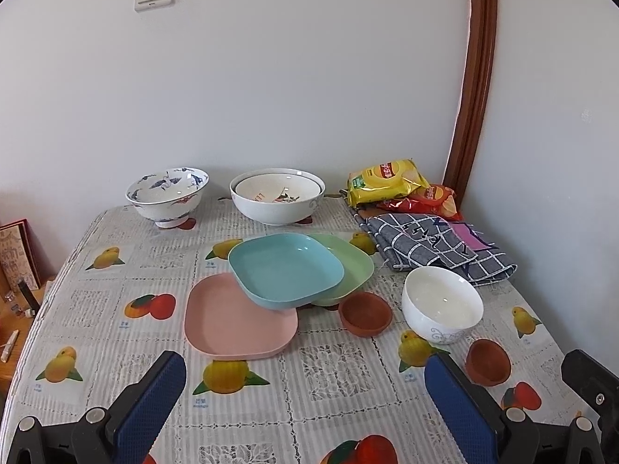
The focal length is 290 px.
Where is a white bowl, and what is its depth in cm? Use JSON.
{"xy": [441, 306], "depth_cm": 39.8}
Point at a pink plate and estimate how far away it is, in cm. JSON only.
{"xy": [223, 323], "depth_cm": 36.2}
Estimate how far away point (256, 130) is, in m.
0.598
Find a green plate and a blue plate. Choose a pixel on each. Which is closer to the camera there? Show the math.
Green plate: pixel (358, 264), depth ≈ 46.2 cm
Blue plate: pixel (281, 270), depth ≈ 40.8 cm
Depths: 40.8 < 46.2
Closer: blue plate
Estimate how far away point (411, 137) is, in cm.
67.8
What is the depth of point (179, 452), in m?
0.229
